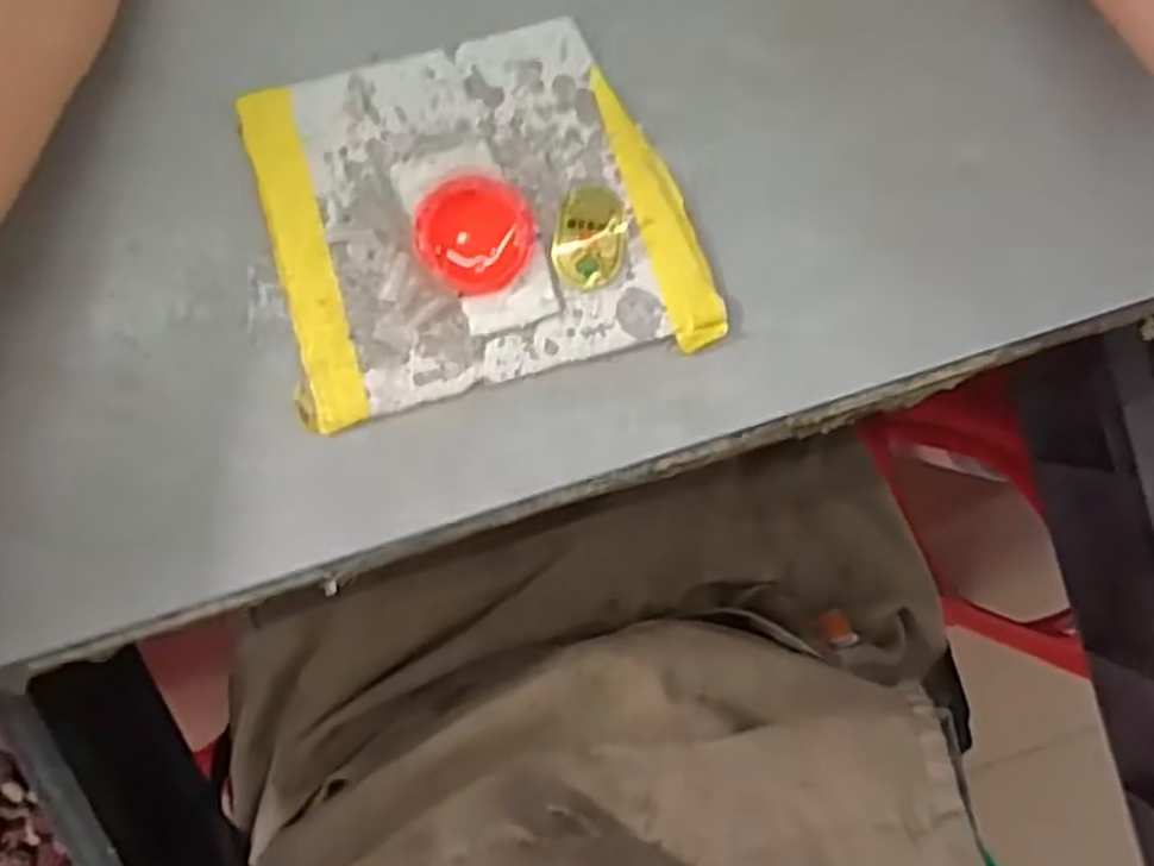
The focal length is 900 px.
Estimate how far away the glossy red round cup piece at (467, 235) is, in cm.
24.1
